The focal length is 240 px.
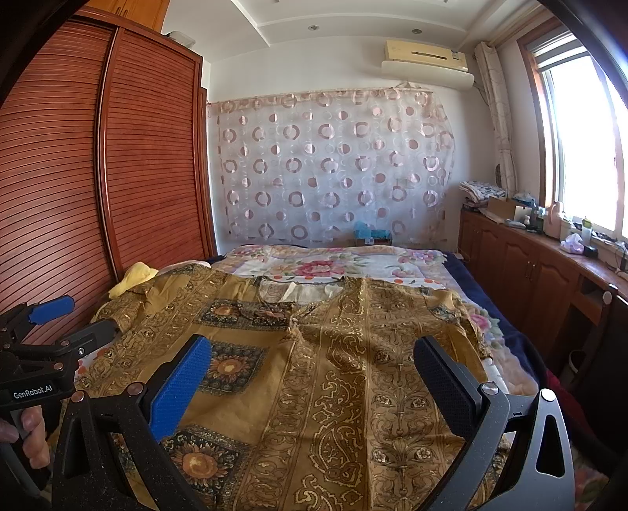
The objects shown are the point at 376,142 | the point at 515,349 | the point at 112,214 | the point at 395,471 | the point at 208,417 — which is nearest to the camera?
the point at 395,471

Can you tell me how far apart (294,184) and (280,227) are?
1.362 feet

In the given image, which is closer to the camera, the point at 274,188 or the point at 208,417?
the point at 208,417

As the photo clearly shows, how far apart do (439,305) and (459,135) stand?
209.4cm

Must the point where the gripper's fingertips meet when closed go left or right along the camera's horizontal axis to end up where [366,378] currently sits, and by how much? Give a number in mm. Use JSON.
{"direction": "right", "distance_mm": 64}

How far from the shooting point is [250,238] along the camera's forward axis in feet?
7.738

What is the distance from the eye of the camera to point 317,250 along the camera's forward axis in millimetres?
1521

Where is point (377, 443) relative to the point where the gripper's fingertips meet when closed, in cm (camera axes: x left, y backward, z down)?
(-6.3, -6.2, 13.5)

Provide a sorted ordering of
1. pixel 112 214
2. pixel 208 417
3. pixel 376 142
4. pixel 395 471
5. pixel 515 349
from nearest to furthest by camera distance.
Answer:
pixel 395 471 → pixel 208 417 → pixel 515 349 → pixel 112 214 → pixel 376 142

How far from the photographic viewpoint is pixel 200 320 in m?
0.402

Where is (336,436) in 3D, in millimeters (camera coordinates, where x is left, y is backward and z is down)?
(-24, -204, 168)

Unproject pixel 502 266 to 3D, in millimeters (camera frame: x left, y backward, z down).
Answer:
(-1277, -1283, -18)

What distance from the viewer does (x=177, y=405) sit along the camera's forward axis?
0.072 metres

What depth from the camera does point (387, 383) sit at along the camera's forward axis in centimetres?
26.3

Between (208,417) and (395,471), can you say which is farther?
(208,417)

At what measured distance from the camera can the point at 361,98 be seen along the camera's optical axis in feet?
5.669

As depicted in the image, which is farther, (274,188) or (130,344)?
(274,188)

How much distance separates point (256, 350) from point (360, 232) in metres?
1.873

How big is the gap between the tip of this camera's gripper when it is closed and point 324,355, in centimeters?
20.8

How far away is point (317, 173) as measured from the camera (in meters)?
2.039

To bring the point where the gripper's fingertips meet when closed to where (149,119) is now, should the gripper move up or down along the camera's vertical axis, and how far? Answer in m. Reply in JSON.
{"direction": "up", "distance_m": 0.753}

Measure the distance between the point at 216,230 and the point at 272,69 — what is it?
1740 mm

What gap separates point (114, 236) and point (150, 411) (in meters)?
1.018

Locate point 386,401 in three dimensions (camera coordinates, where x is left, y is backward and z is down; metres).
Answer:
(-0.082, -0.239, 0.148)

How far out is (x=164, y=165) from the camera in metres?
0.997

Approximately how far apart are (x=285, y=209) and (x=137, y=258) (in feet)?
4.937

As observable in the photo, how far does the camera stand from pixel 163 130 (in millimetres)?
928
